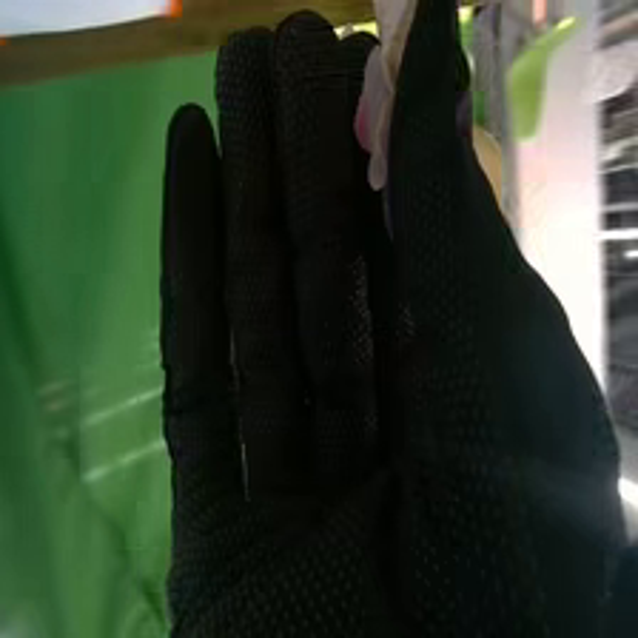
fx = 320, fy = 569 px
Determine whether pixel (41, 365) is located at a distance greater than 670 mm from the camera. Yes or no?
Yes.
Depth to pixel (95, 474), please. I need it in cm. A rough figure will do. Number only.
104
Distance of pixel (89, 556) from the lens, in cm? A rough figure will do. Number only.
104
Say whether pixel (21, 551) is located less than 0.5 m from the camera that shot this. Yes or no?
No.
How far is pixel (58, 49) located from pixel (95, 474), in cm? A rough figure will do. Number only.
101
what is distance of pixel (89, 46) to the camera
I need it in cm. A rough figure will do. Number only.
28
